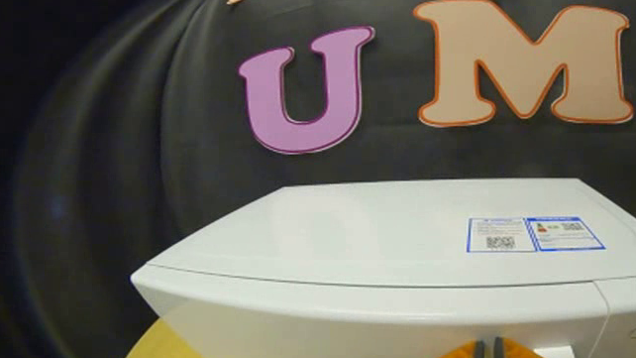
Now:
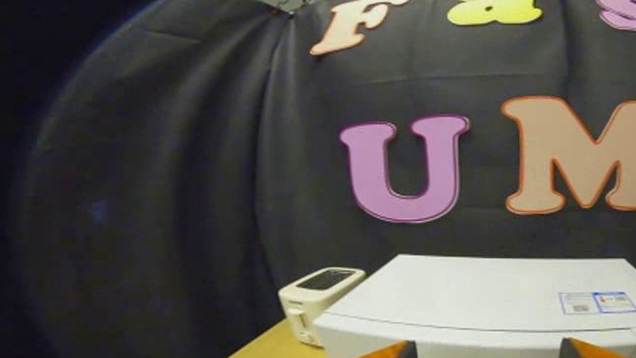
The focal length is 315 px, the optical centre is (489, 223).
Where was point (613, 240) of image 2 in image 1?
[563, 161]
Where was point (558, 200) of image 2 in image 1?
[486, 109]
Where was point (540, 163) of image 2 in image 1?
[461, 65]
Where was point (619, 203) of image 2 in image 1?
[568, 114]
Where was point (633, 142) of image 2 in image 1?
[583, 45]
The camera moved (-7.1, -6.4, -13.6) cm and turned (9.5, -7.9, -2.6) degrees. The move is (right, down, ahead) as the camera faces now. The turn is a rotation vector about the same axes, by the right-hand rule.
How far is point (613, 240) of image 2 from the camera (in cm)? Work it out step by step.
Same point in image 1: (563, 161)
Lens distortion: too large to triangulate
Estimated depth ≈ 65.4 cm
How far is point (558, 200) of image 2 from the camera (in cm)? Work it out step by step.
Same point in image 1: (486, 109)
Lens distortion: too large to triangulate
Estimated depth ≈ 64.3 cm
